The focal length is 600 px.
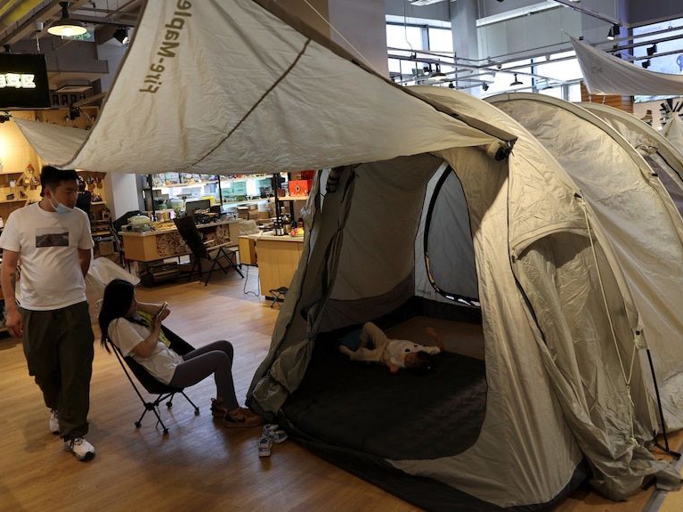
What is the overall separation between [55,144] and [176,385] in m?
1.49

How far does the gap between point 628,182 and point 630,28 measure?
7.83m

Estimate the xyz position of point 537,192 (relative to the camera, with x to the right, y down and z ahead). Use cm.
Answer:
(95, -31, 291)

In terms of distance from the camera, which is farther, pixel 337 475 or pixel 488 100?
pixel 488 100

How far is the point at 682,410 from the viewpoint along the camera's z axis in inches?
132

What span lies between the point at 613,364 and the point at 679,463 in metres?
0.57

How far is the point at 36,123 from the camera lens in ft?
8.71

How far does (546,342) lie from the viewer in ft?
9.17

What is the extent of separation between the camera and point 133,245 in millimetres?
8111

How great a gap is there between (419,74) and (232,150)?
9.61 metres

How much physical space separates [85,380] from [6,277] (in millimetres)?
703

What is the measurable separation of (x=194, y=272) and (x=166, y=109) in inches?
279

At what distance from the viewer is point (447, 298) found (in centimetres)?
531

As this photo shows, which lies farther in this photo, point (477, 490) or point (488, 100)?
point (488, 100)

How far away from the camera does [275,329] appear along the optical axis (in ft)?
12.8

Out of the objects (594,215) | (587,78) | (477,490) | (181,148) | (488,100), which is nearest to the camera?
(181,148)

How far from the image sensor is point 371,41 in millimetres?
6669

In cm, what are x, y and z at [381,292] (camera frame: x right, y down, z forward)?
(33, 30, 499)

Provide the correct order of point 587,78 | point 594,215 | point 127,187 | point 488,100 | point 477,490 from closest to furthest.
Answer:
1. point 477,490
2. point 594,215
3. point 488,100
4. point 587,78
5. point 127,187

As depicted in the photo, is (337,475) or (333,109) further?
(337,475)

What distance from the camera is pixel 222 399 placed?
363cm

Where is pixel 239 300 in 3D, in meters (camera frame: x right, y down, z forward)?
(-1.19, 0.52, 6.89)

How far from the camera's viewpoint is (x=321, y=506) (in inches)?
108
